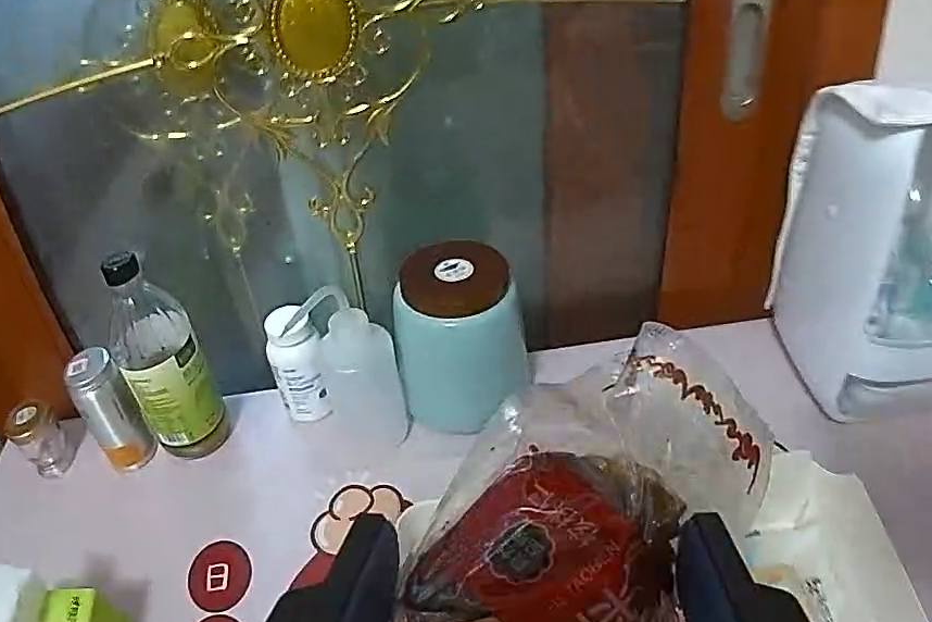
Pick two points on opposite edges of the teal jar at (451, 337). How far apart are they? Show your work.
Physical size ≈ 10.1 cm
Edges: (396, 347), (522, 326)
Apparent size = √((522 - 396)² + (347 - 326)²) = 128 px
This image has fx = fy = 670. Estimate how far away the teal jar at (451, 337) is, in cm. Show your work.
Depth = focal length · physical size / apparent size = 670 · 10.1 / 128 = 52.9 cm
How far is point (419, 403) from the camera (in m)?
0.557
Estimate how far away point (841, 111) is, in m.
0.449
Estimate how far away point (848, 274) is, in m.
0.481
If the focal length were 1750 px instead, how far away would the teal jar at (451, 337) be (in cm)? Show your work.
Depth = focal length · physical size / apparent size = 1750 · 10.1 / 128 = 138.1 cm
